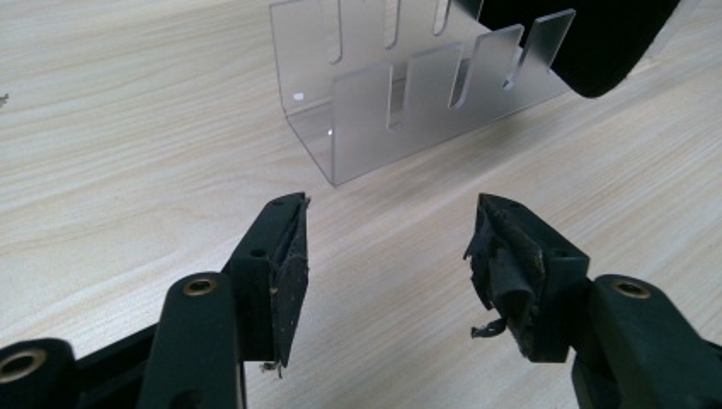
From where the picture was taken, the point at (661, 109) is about 25.8 cm away.
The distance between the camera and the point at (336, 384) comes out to 14.3 cm.
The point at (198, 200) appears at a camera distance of 19.0 cm.
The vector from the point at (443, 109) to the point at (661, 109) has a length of 17.8 cm.
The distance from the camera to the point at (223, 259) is 17.1 cm.
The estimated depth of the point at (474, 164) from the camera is 21.7 cm.
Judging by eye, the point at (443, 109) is 20.0 cm from the camera.
